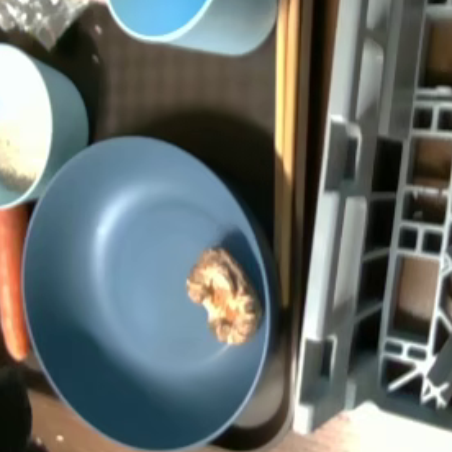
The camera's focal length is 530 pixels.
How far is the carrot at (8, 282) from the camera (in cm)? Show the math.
Physical size: about 12.4 cm
Opposite edges: (8, 210), (9, 356)
Size in pixels = sqrt((9 - 8)^2 + (356 - 210)^2) = 146 px
Distance = focal length * physical size / size in pixels = 530 * 12.4 / 146 = 45.0 cm
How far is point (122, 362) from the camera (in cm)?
39.0
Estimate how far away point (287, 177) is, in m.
0.333
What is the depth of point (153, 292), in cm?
38.6
